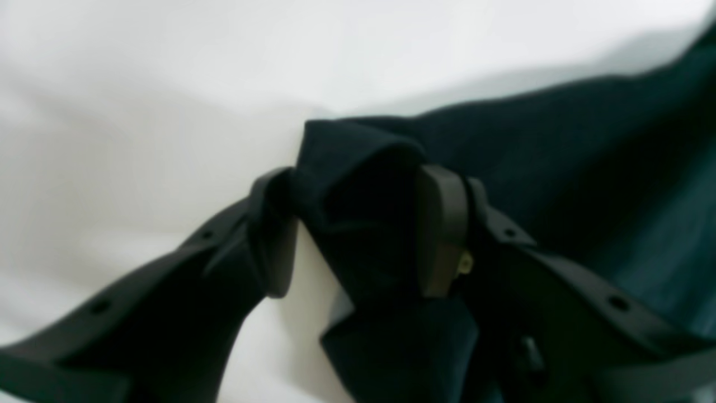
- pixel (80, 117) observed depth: 128 mm
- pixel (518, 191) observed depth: 123 mm
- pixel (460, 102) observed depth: 125 mm
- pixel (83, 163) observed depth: 130 mm
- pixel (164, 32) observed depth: 124 mm
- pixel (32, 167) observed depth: 130 mm
